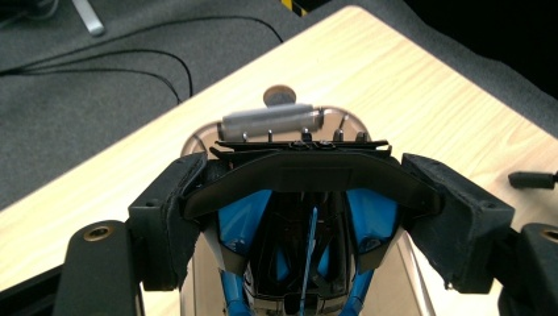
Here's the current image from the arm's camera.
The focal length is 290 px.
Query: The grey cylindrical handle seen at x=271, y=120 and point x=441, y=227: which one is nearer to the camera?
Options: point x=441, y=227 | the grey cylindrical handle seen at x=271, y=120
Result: point x=441, y=227
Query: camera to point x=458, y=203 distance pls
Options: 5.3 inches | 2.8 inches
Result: 2.8 inches
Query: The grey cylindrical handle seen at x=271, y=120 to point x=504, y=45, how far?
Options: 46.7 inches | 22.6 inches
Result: 46.7 inches
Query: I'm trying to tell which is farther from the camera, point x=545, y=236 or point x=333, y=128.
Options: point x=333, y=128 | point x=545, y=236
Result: point x=333, y=128
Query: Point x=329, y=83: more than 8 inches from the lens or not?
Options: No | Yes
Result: Yes
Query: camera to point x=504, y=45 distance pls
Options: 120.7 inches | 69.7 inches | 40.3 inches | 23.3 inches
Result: 40.3 inches
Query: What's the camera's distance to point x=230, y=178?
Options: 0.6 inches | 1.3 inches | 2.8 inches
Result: 2.8 inches
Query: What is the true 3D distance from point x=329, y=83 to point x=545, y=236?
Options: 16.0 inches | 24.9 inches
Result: 16.0 inches
